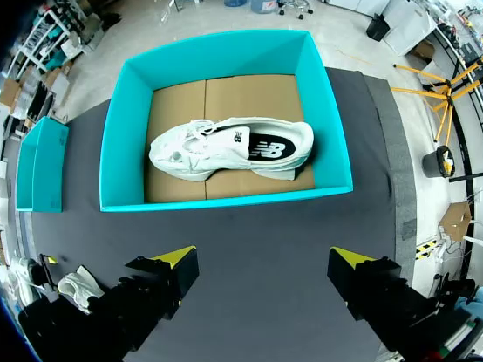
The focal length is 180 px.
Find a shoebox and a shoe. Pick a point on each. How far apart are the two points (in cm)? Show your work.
Shoebox: at (261, 72), depth ≈ 36.7 cm
Shoe: at (268, 146), depth ≈ 30.4 cm
Gap in the image plane ≈ 19.4 cm
Depth gap = 36.7 − 30.4 = 6.3 cm
Straight-line distance = √(gap in the image plane² + depth gap²) = √(19.4² + 6.3²) = 20.4 cm
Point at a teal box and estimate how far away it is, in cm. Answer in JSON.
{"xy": [255, 51], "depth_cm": 29.6}
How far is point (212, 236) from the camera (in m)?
0.335
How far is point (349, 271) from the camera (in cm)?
8.0
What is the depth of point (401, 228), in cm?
35.8
